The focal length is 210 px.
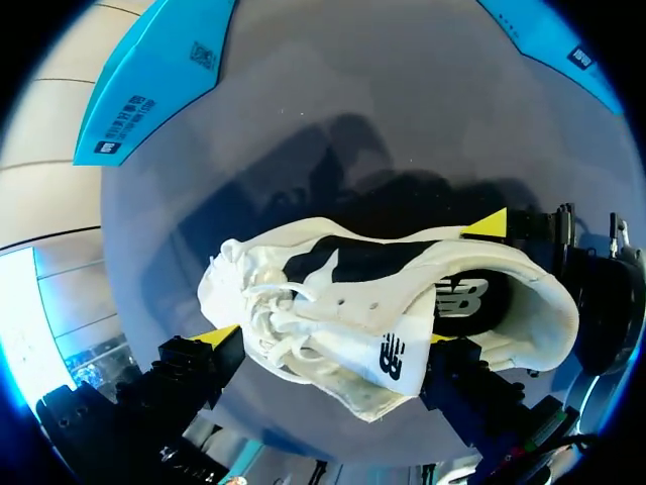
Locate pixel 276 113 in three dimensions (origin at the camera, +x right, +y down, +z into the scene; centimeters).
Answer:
(-4.6, -13.6, 18.3)

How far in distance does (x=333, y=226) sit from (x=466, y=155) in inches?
5.34

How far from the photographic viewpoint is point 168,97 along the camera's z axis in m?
0.179

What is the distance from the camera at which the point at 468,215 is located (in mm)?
149

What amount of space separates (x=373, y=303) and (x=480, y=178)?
15.4cm

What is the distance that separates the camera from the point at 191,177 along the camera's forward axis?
227 millimetres

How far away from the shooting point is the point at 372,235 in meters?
0.176

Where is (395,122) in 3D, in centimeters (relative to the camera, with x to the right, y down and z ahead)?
(6.4, -10.8, 15.4)

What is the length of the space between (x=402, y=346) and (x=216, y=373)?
78 millimetres

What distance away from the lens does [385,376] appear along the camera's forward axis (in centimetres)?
8.0

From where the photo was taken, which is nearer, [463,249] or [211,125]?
[463,249]

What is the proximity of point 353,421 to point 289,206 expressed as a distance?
0.284 meters

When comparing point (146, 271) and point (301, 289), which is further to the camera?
point (146, 271)

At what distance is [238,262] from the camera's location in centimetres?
14.2

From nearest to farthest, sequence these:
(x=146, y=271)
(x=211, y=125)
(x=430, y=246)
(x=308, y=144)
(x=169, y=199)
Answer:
(x=430, y=246) < (x=308, y=144) < (x=211, y=125) < (x=169, y=199) < (x=146, y=271)

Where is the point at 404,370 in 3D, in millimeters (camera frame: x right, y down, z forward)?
(34, 51, 73)

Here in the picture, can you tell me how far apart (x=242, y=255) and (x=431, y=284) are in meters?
0.119

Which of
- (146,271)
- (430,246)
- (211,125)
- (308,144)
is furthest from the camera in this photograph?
(146,271)

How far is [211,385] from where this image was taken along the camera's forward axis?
2.51 inches

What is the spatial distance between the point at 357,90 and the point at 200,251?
25.2cm

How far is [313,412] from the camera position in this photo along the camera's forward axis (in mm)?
231

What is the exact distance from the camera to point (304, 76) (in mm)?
168
